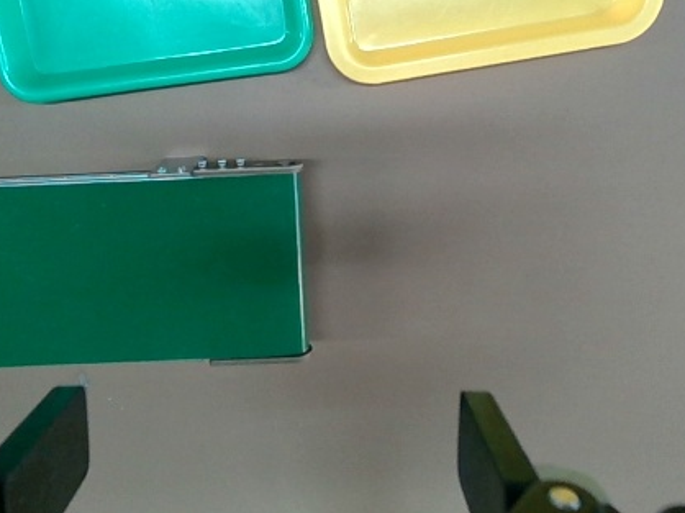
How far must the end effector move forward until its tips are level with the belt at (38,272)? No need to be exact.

around 13 inches

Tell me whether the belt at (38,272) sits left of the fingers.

yes

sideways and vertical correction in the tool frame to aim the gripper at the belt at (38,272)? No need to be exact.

left by 8 inches and down by 2 inches

